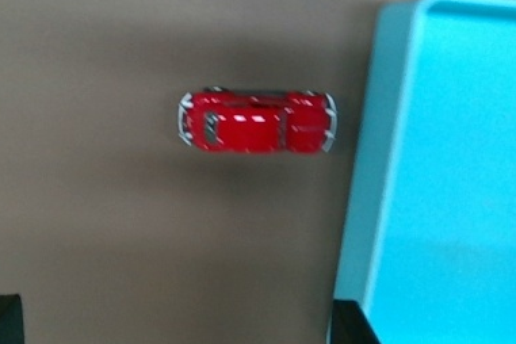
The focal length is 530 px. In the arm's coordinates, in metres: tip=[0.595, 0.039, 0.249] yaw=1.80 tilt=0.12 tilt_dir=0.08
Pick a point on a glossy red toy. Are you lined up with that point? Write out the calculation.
Glossy red toy: pixel (220, 119)
Going straight down, the gripper lands at: (203, 133)
Error right in the image ≈ 0.013 m
Error up in the image ≈ 0.011 m
Image right, in the arm's axes = (cos(yaw), sin(yaw)) = (cos(1.80), sin(1.80)) = (-0.227, 0.974)
Image up, in the arm's axes = (-sin(yaw), cos(yaw)) = (-0.974, -0.227)
Move = error right × image right + error up × image up = 0.013 × (-0.227, 0.974) + 0.011 × (-0.974, -0.227) = (-0.014, 0.010) m
New position = tip + move = (0.595, 0.039) + (-0.014, 0.010) = (0.581, 0.049) m
Distance to move = √((-0.014)² + 0.010²) = 0.017 m
Lined up (within 0.02 m)? 0.017 < 0.02, so yes
